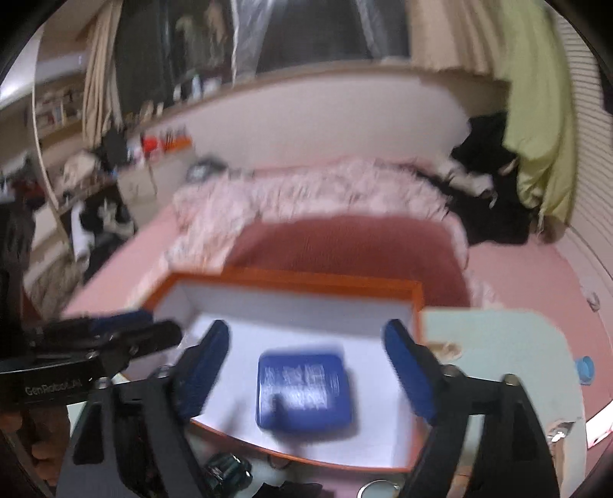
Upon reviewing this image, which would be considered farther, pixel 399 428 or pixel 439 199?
pixel 439 199

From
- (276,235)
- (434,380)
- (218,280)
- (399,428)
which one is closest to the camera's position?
(434,380)

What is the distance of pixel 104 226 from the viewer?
3.723ft

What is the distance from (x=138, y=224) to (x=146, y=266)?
2.751 ft

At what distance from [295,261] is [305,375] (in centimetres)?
13.8

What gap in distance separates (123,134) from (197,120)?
32.37 inches

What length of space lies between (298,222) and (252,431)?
24.7cm

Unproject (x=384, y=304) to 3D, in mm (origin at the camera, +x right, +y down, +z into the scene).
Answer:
(61, 35, 175)

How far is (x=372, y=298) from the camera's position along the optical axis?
176 mm

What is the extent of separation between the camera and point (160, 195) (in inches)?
43.67

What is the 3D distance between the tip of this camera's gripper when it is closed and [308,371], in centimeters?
5.7

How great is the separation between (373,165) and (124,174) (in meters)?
1.418

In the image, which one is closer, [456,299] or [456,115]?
[456,299]

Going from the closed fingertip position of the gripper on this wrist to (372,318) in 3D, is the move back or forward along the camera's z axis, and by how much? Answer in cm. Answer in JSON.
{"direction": "forward", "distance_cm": 5.8}

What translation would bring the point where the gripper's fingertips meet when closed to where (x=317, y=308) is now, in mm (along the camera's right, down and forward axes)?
(8, 4, 69)

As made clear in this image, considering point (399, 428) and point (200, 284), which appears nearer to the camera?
point (399, 428)

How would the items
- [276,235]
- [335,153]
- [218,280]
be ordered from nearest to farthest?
[218,280] → [276,235] → [335,153]

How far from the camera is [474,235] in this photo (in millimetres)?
591

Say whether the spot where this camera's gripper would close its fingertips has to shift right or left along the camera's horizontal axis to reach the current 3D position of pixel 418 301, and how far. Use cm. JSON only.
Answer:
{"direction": "right", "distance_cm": 7.5}

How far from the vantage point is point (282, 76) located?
37.46 inches

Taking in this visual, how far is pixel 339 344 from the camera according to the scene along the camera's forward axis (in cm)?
20.2

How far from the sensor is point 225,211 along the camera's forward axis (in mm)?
648

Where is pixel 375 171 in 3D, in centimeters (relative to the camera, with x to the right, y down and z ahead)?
(29.7, -38.4, 93.5)

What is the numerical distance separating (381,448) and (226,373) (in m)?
0.147

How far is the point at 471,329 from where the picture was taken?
183mm

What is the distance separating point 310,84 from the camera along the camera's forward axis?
0.954 m

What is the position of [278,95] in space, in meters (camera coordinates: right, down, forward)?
(-0.148, -0.873, 1.020)
